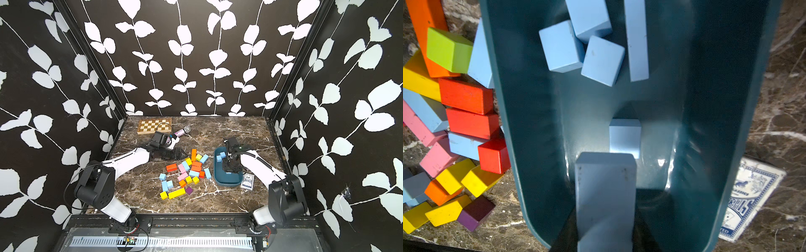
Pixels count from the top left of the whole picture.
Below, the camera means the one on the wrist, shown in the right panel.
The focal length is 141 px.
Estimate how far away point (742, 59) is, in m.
0.090
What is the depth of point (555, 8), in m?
0.132
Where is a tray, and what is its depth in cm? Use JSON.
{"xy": [516, 131], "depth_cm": 11.4}
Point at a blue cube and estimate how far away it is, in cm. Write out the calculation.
Position in the image: (625, 137)
Opposite edges: (609, 138), (640, 139)
Span in the image = sqrt((640 - 609)^2 + (139 - 138)^2) = 31 px
Actual span: about 2.9 cm
Distance = focal length * actual span / span in the image = 141 * 2.9 / 31 = 13.2 cm
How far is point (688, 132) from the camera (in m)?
0.144
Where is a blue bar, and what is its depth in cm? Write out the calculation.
Position in the image: (605, 187)
Opposite edges: (575, 202), (635, 202)
Span in the image = 635 - 575 = 60 px
Actual span: about 2.9 cm
Distance = focal length * actual span / span in the image = 141 * 2.9 / 60 = 6.8 cm
